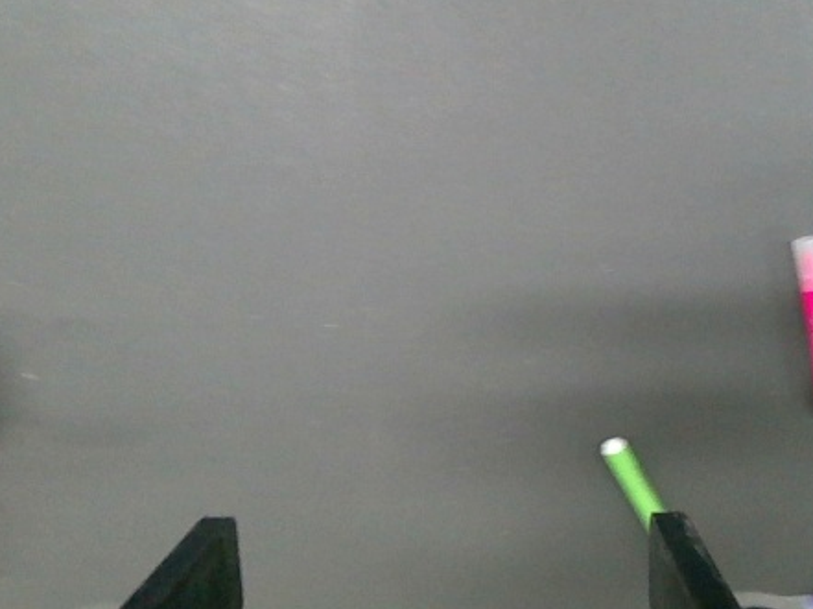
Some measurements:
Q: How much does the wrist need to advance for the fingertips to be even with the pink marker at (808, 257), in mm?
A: 322
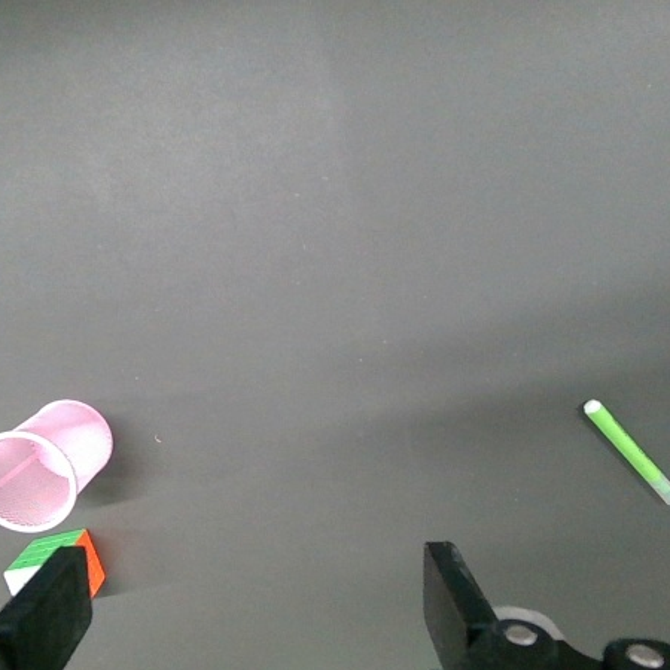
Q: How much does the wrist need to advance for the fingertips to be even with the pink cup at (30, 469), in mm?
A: 364
